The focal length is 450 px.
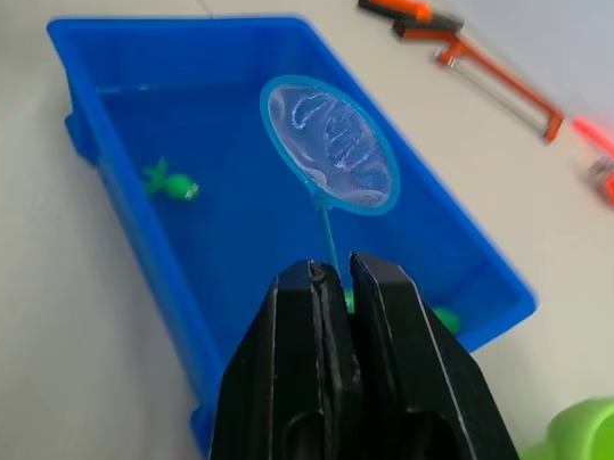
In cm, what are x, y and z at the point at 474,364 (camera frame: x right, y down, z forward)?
(2.4, 1.9, 6.2)

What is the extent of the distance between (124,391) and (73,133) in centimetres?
17.5

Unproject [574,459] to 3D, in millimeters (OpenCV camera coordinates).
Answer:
(107, 92, 171)

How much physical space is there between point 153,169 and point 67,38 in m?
0.092

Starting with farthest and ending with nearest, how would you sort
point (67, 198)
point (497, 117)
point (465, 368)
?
1. point (497, 117)
2. point (67, 198)
3. point (465, 368)

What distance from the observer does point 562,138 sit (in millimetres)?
539

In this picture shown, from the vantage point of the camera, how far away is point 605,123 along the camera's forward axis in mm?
551

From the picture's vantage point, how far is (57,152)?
0.301 meters

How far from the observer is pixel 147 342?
0.242 metres

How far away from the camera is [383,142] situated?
0.716 ft

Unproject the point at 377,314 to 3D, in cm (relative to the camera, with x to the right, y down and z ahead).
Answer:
(1.1, 1.3, 6.8)

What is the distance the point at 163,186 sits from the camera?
11.45 inches

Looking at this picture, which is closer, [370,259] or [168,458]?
[370,259]

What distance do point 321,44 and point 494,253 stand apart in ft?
0.677

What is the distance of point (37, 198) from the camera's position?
28.1 cm

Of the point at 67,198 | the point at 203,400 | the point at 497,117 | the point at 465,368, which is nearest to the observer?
the point at 465,368

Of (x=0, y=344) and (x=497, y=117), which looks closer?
(x=0, y=344)

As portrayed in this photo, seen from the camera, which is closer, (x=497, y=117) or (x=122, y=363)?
(x=122, y=363)

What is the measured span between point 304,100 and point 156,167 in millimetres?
126

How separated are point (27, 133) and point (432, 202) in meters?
0.277

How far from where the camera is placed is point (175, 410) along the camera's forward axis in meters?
0.225

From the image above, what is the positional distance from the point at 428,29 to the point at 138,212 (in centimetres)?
50.0

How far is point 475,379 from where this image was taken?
0.197 feet
